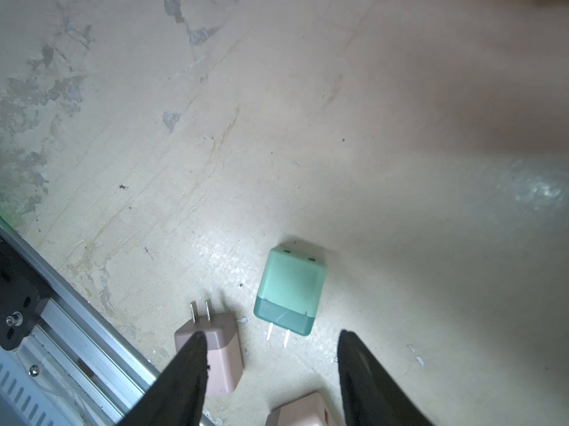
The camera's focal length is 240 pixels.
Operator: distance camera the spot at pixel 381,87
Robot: About 17.6 centimeters
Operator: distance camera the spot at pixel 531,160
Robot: About 16.1 centimeters
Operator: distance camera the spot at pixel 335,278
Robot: About 18.1 centimeters
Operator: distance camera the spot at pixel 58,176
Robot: About 22.4 centimeters
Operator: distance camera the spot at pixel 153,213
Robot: About 20.7 centimeters
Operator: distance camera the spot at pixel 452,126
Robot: About 16.9 centimeters
